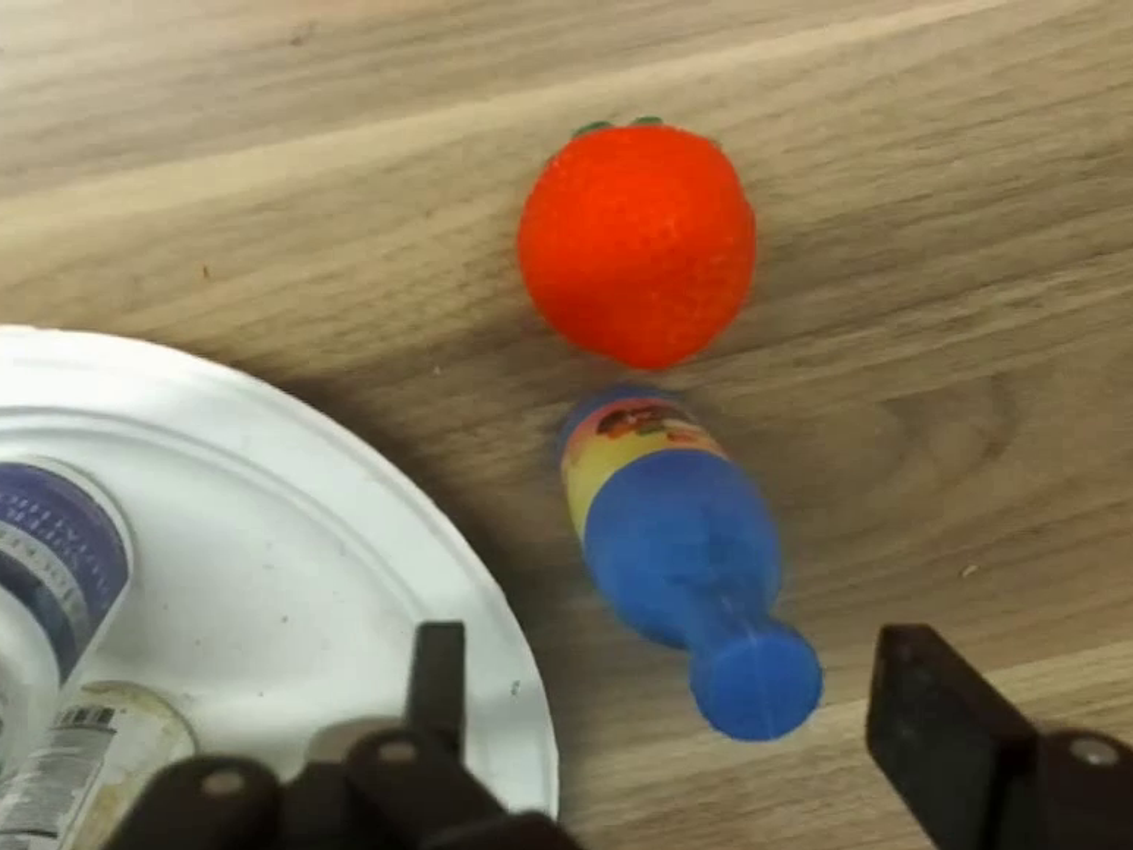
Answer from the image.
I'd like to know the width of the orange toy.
~44 mm
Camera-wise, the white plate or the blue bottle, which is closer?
the blue bottle
